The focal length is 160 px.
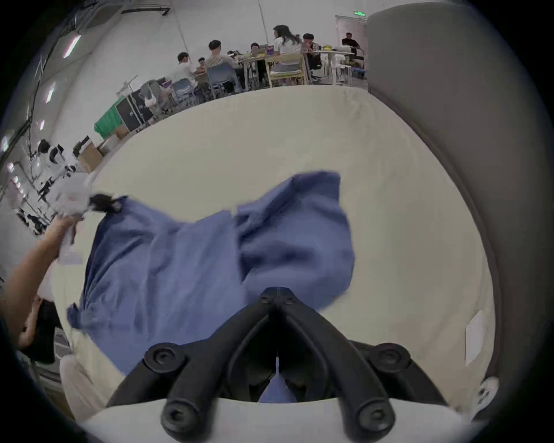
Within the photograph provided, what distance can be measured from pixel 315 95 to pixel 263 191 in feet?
2.05

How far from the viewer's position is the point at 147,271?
22.6cm

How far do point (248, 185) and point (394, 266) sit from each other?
0.909 feet

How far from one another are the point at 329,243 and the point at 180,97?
3.78 metres

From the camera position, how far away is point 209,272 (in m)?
0.22

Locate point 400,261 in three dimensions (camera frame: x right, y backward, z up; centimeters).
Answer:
(17.2, -18.2, -5.5)

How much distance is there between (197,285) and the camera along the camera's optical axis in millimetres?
211

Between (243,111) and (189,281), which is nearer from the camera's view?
(189,281)

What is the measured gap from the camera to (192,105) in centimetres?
273.5

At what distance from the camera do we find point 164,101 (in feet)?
7.58

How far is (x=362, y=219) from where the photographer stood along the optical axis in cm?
22.9

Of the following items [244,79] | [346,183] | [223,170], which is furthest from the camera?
[244,79]

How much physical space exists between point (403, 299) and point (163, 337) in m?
0.35

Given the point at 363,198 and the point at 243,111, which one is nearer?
the point at 363,198

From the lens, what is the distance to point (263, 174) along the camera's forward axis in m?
0.31

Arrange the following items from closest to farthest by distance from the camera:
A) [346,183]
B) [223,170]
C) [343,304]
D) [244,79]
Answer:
[343,304] < [346,183] < [223,170] < [244,79]

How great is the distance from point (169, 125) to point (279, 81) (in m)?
2.19

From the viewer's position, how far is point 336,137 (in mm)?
356

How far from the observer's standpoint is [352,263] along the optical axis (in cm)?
19.7

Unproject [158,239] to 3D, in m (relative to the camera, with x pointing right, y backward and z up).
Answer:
(-0.226, -0.261, -0.034)

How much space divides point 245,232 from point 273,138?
27.4 cm

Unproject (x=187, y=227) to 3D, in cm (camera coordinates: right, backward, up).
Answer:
(-15.9, -26.7, -1.1)

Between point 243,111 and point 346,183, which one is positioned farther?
point 243,111
